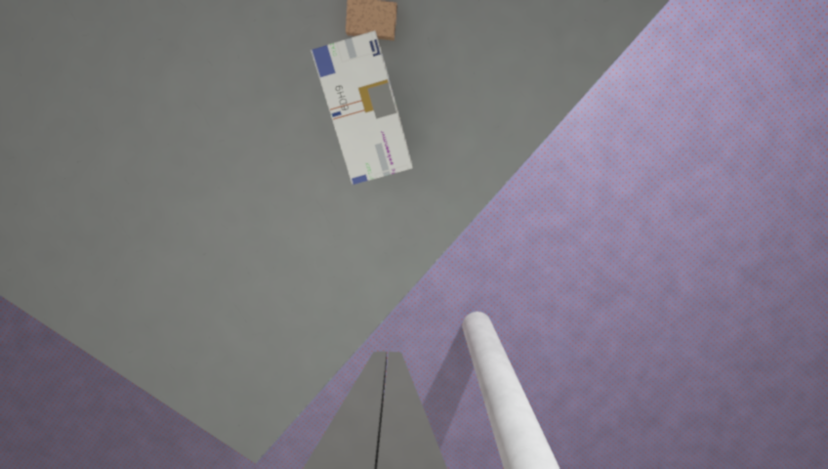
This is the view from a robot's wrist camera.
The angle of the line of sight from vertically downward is 13°.
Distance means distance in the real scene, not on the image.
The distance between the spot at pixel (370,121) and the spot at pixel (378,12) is 184 mm.
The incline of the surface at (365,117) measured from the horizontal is 0°.
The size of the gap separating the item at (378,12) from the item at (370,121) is 30 mm.
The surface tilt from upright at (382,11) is 90°.
